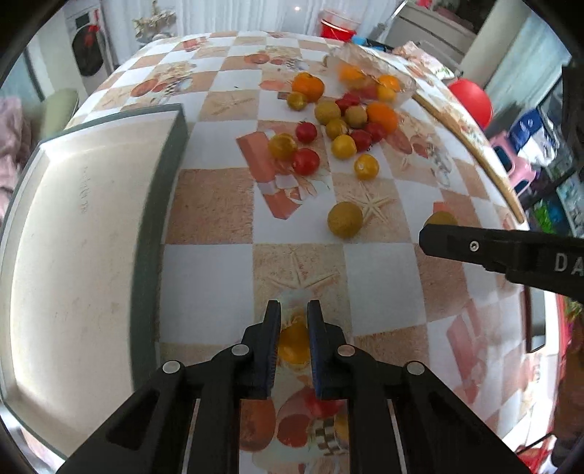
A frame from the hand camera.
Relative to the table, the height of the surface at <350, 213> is 0.7 in.
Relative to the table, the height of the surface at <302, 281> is 0.0 in.
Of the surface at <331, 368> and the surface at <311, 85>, the surface at <331, 368> is higher.
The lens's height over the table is 5.6 in.
